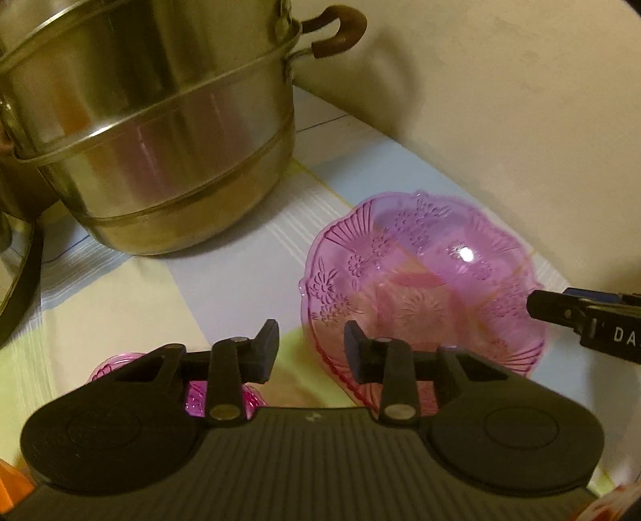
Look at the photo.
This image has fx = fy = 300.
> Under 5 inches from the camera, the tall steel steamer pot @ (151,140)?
nope
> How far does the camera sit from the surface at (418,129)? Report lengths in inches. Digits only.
12.4
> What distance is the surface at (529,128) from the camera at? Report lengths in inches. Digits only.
7.8
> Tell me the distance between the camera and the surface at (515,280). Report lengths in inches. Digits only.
7.7
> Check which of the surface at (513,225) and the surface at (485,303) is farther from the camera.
surface at (513,225)
